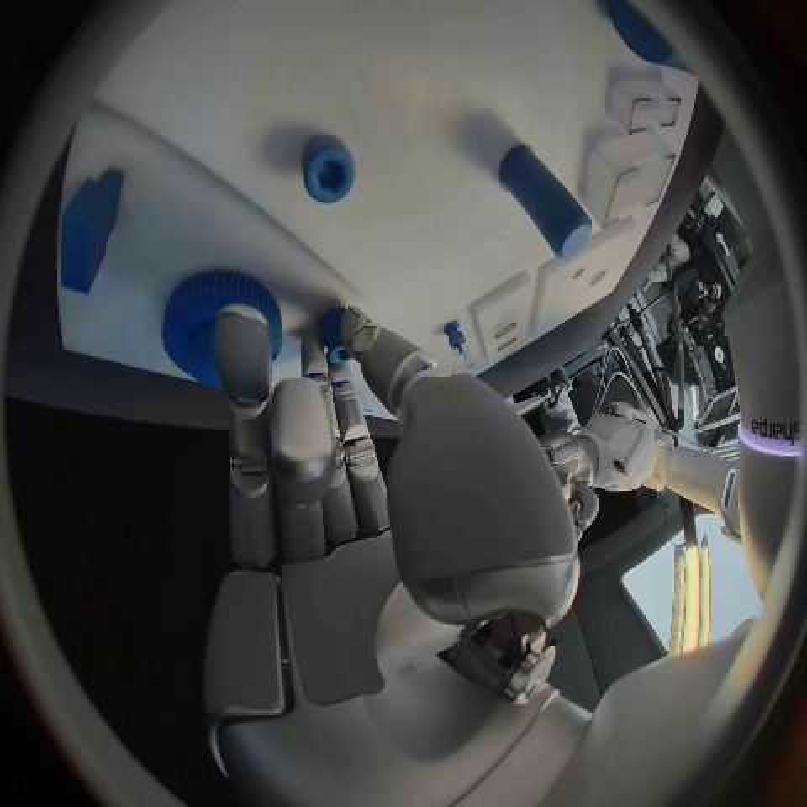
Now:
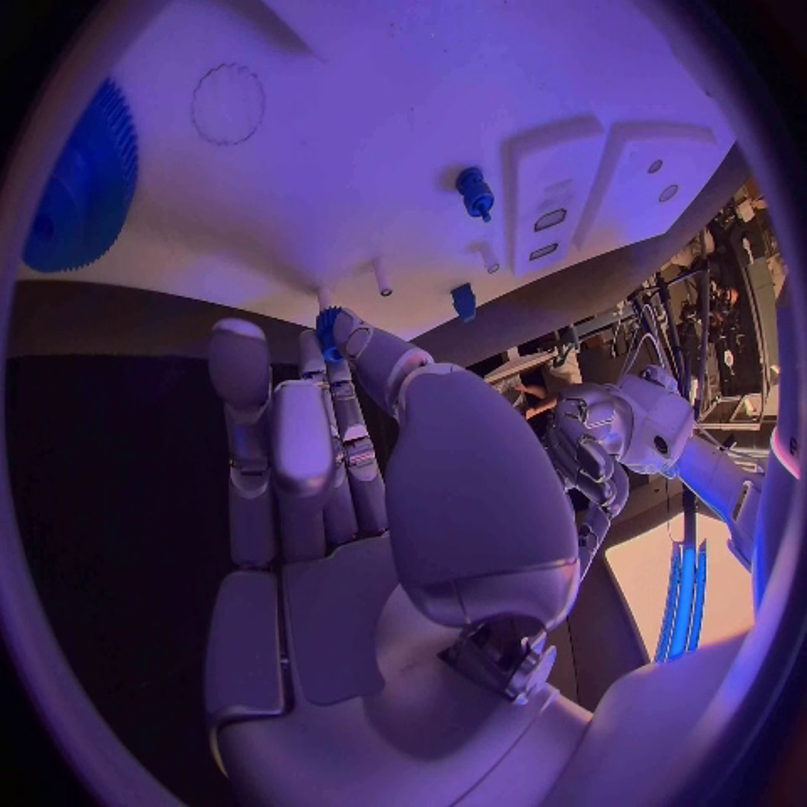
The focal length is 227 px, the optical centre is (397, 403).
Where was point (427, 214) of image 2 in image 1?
[427, 346]
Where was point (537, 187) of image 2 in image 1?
[492, 319]
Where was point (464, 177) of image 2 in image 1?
[447, 327]
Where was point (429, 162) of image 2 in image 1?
[427, 326]
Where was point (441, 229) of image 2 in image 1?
[435, 351]
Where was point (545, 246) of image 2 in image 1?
[507, 341]
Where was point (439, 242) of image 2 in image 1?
[434, 357]
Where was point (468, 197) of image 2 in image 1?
[450, 340]
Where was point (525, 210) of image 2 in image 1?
[487, 331]
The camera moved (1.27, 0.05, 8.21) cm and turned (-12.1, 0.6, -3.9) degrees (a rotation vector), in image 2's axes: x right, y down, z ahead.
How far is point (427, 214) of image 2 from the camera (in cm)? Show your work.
Match in image 1: (427, 346)
Lens distortion: too large to triangulate
Depth by eye ≈ 10.3 cm
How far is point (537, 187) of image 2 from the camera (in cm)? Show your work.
Match in image 1: (492, 319)
Lens distortion: too large to triangulate
Depth by eye ≈ 8.4 cm
